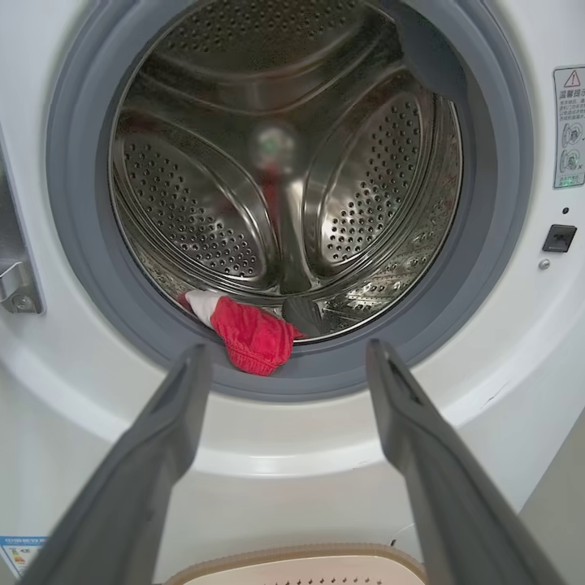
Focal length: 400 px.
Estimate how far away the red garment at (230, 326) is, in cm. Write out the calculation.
Real span ≈ 11.8 cm
Opposite edges: (179, 295), (287, 360)
Span in pixels = √((287 − 179)² + (360 − 295)²) = 126 px
Depth = focal length × real span ÷ span in pixels = 400 × 11.8 ÷ 126 = 37.5 cm
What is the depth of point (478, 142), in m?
0.276
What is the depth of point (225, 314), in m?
0.361
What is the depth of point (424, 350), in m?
0.337
